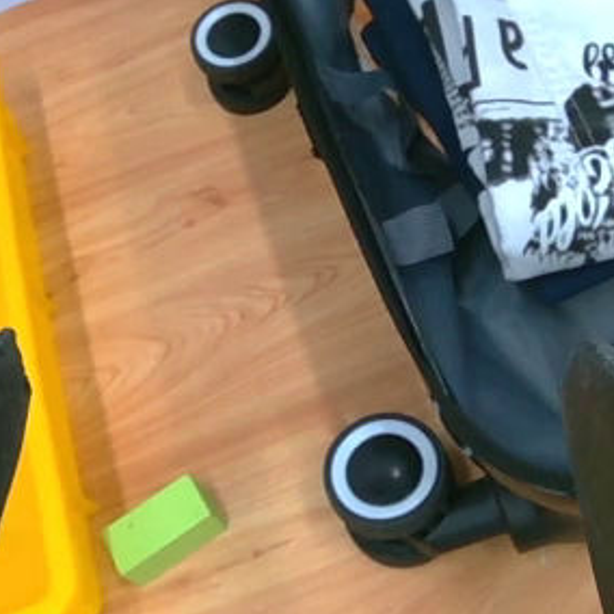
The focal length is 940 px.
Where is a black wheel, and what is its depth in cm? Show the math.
Location: (383, 465)
Edge pixels: (325, 478), (450, 478)
Apparent span = 450 - 325 = 125 px
Physical span ≈ 5.2 cm
Distance = focal length · physical span / apparent span = 940 · 5.2 / 125 = 39.1 cm
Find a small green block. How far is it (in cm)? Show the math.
Location: (174, 522)
Edge pixels: (115, 563), (209, 500)
Apparent span = √((209 - 115)² + (563 - 500)²) = 113 px
Physical span ≈ 5.1 cm
Distance = focal length · physical span / apparent span = 940 · 5.1 / 113 = 42.4 cm
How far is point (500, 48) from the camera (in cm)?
42.0
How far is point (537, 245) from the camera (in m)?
0.38
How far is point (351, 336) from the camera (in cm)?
48.3
